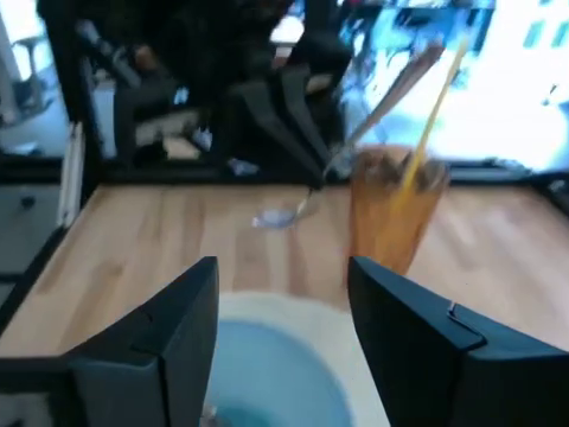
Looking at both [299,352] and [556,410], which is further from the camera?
[299,352]

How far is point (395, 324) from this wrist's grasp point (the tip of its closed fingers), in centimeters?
3.5

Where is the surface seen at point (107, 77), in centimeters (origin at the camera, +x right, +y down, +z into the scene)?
(-25.1, -19.3, 52.7)

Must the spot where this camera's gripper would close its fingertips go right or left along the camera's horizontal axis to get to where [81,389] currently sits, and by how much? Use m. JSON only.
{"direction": "left", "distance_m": 0.021}

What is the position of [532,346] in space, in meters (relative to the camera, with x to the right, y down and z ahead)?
(0.039, 0.021, 0.064)

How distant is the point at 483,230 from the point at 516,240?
0.137 ft

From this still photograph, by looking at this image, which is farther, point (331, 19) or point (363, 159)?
point (331, 19)

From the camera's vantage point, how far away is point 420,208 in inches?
14.06

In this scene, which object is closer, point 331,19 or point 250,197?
point 331,19

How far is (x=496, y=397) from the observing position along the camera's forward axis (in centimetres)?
5.5

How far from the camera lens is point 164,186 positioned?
0.62 meters

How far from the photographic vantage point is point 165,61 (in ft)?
0.86

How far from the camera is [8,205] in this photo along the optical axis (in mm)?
1991

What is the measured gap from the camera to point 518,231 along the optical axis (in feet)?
1.87

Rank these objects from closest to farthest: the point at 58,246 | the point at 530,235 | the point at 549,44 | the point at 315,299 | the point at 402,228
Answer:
1. the point at 402,228
2. the point at 315,299
3. the point at 58,246
4. the point at 530,235
5. the point at 549,44

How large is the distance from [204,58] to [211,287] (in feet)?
0.63

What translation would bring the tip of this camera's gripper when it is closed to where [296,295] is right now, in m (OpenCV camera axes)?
(0.011, 0.075, 0.328)

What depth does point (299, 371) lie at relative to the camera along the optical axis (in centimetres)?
30.9

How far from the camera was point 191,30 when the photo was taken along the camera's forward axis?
242 mm

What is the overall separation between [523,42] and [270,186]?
187.27 inches

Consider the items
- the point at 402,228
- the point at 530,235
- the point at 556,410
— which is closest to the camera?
the point at 556,410

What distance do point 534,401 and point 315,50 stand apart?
0.26 metres

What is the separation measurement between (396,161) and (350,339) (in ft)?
0.60

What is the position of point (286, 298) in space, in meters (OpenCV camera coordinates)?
(0.001, 0.094, 0.433)

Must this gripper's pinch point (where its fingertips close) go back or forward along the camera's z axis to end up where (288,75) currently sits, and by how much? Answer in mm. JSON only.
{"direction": "forward", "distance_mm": 136}

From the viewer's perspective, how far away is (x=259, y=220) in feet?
1.83

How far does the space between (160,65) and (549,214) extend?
60.7cm
